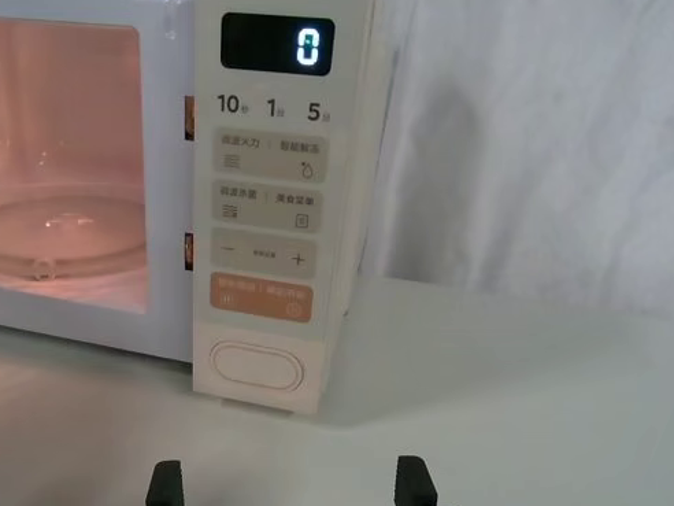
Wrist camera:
- Range to the button @ <258, 369>? In centimeters, please.
- approx. 32.7 centimetres
- In the real world, how long is the button @ <258, 369>? In centimeters, please.
- approx. 5.8 centimetres
